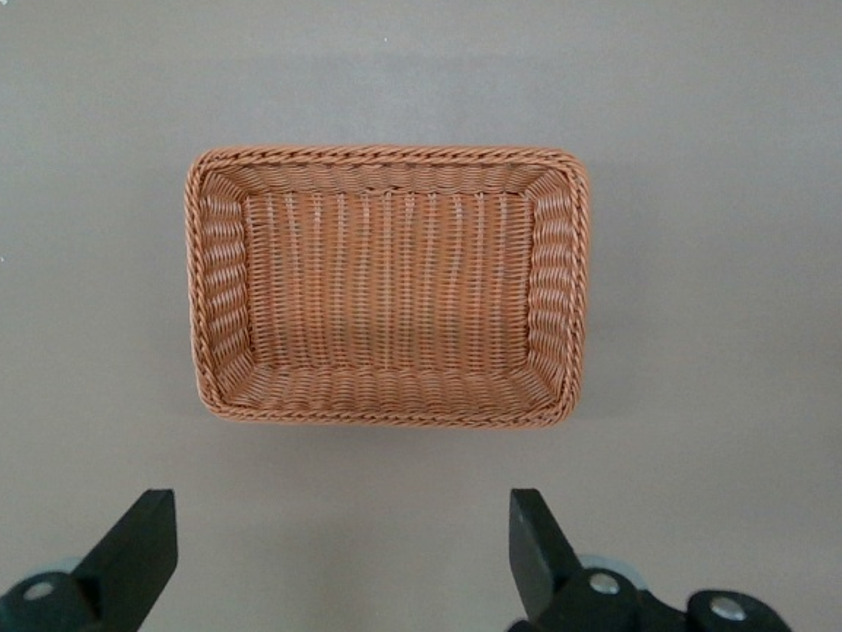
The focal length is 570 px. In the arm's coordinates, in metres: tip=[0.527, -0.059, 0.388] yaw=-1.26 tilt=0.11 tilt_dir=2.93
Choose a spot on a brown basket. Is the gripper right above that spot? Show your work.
Brown basket: pixel (396, 285)
Going straight down, the gripper lands at: (391, 277)
Gap right in the picture ≈ 0.005 m
Gap up in the picture ≈ -0.008 m
Picture right, in the arm's axes = (cos(yaw), sin(yaw)) = (cos(-1.26), sin(-1.26)) = (0.306, -0.952)
Picture up, in the arm's axes = (-sin(yaw), cos(yaw)) = (0.952, 0.306)
Move = gap right × picture right + gap up × picture up = 0.005 × (0.306, -0.952) + (-0.008) × (0.952, 0.306) = (-0.006, -0.007) m
Goal = tip + move = (0.527, -0.059) + (-0.006, -0.007) = (0.521, -0.066) m
Length of the move = √((-0.006)² + (-0.007)²) = 0.009 m
Lined up (within 0.02 m)? 0.009 < 0.02, so yes
